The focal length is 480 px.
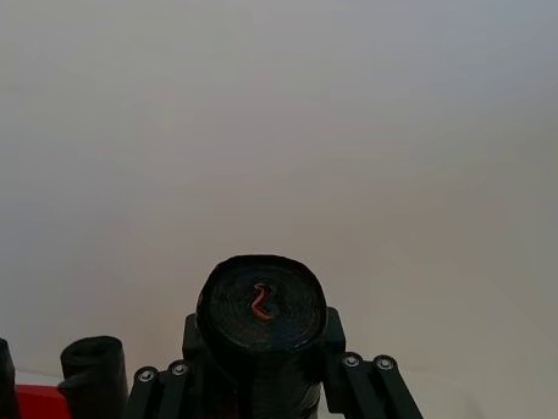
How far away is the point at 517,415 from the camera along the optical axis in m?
0.50

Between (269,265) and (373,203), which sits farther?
(373,203)

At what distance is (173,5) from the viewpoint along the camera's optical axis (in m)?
0.42

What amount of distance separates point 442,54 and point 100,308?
0.44 m

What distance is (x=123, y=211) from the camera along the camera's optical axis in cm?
49.8

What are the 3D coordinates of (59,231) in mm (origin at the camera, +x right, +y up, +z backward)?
(-242, -24, -517)

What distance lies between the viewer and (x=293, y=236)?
47.7 cm

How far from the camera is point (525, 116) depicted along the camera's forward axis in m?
0.41

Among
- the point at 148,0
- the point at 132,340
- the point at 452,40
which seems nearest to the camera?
the point at 452,40

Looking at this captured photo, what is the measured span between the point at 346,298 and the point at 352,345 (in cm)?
5.3

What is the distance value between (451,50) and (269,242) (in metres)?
0.24

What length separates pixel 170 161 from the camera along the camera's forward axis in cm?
47.2

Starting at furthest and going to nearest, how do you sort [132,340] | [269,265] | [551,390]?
[132,340], [551,390], [269,265]

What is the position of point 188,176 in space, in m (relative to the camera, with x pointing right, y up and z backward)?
(-0.090, 0.033, -0.474)

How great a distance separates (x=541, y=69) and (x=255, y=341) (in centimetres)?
36.9

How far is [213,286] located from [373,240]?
1.092 feet

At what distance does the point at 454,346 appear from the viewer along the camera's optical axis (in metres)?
0.49

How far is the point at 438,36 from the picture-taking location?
0.40 meters

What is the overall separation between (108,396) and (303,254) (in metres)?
0.22

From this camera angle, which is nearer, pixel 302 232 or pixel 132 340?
pixel 302 232

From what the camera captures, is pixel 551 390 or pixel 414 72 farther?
pixel 551 390

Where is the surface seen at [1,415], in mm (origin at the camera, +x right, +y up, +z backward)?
(-225, -168, -386)

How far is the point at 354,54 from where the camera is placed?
1.357 feet
